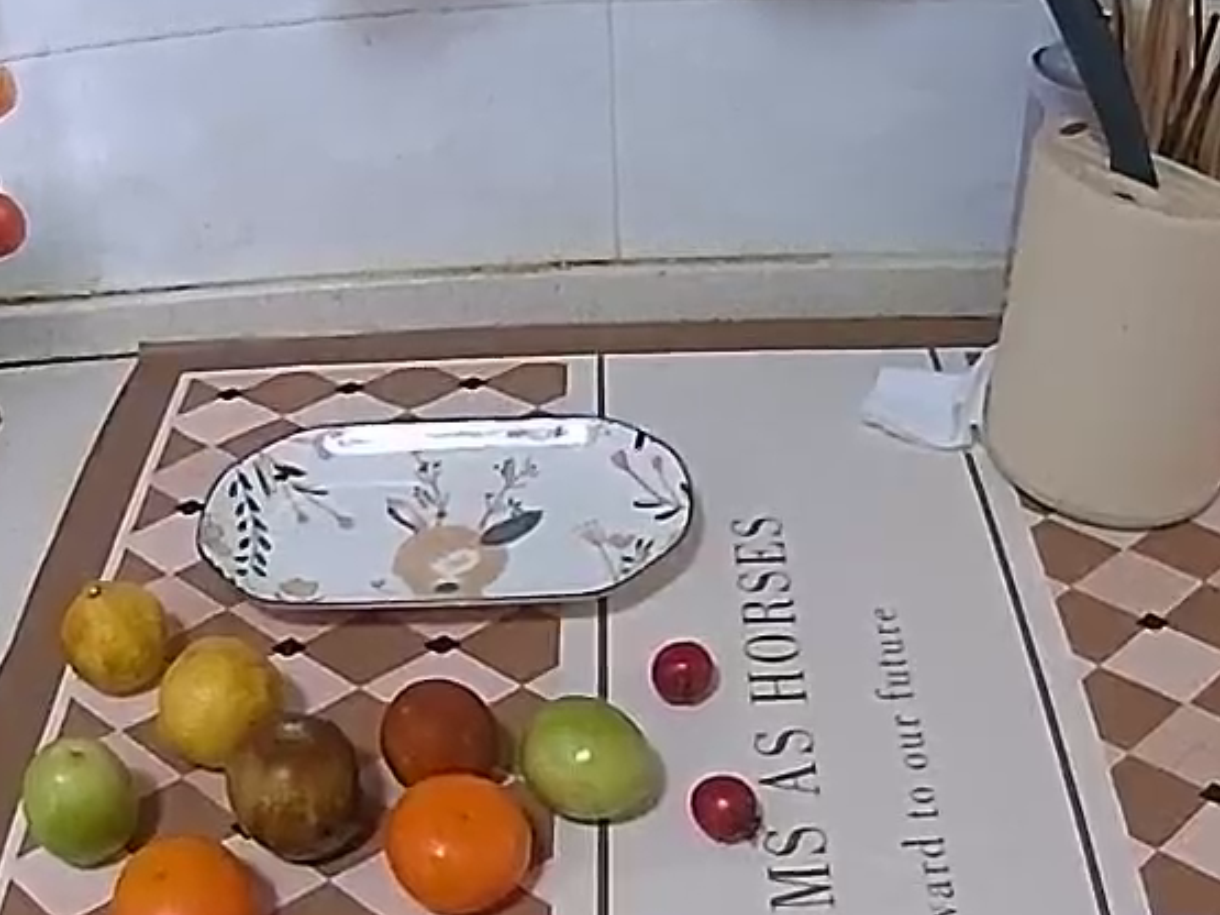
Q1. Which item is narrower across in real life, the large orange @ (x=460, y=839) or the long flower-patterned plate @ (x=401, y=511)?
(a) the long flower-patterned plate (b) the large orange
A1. b

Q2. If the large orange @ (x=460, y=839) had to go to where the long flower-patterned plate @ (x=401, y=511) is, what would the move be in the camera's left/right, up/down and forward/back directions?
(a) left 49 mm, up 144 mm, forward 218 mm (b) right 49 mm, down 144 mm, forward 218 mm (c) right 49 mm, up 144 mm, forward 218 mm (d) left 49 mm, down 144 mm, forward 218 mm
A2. a

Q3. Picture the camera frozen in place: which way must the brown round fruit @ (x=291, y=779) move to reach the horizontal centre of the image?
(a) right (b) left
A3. a

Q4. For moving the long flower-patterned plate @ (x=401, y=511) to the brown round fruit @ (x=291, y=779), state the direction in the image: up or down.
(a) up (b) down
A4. b

